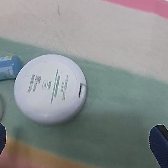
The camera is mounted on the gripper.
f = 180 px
Find the distance between the compact at (50, 89) and the camera. In meters, please.
Answer: It's roughly 0.133 m from the lens.
How wide should I open the fingers to get around the compact at (50, 89), in meters?
Answer: 0.057 m or so.
